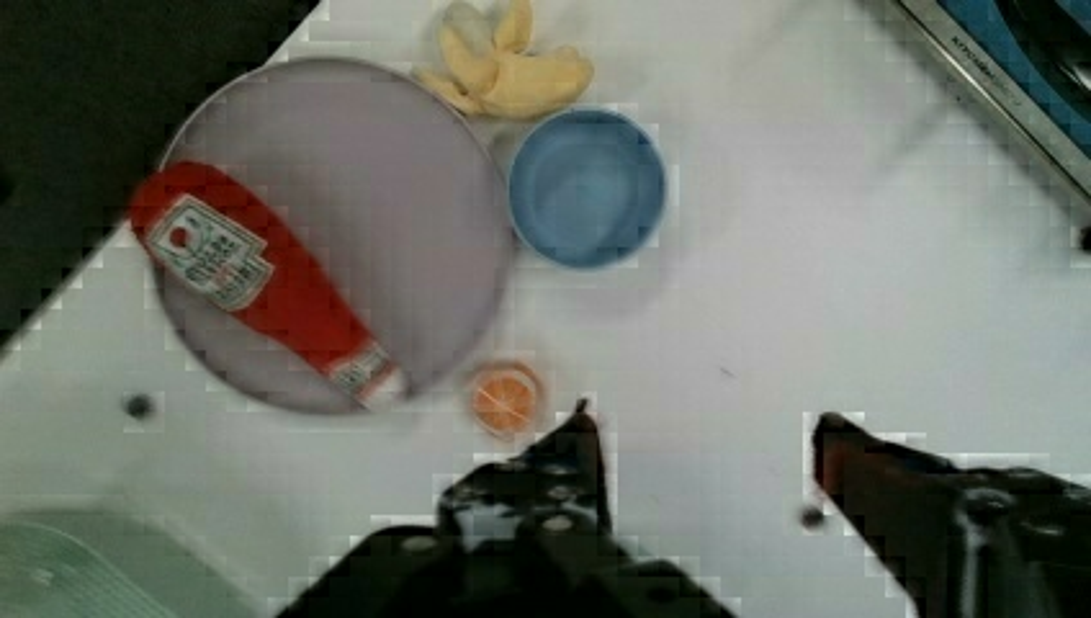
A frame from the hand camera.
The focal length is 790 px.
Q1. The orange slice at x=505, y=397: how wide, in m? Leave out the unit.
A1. 0.056

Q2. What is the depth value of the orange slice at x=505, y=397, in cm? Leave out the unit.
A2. 59.0

